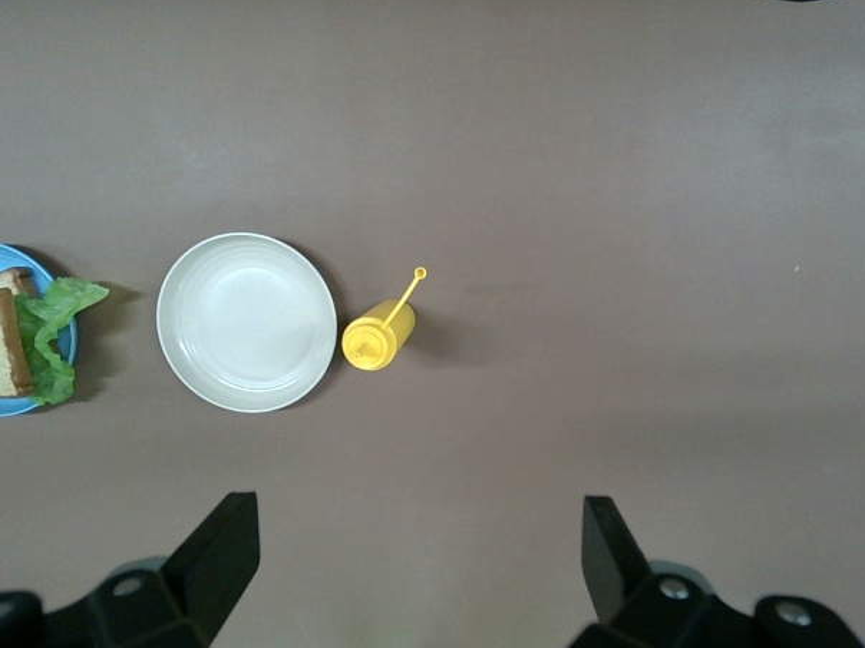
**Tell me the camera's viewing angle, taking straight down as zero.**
approximately 11°

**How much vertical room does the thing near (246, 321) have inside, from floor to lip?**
approximately 1.8 cm

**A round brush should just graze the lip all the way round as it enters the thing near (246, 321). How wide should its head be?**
approximately 18.5 cm

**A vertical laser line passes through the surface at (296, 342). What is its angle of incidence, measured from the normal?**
approximately 5°

